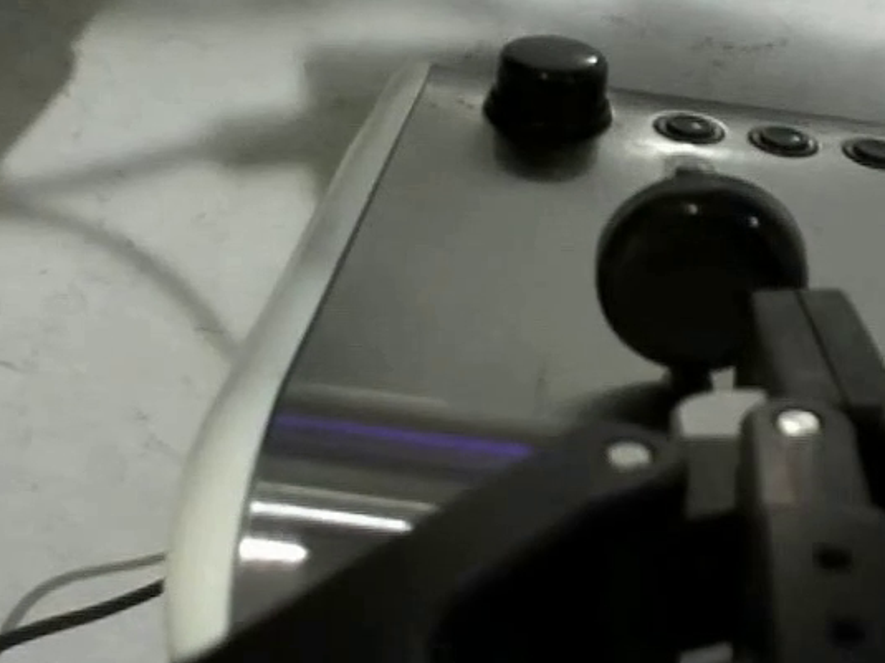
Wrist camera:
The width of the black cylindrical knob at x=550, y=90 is 3 cm.
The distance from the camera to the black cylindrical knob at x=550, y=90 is 27 cm.
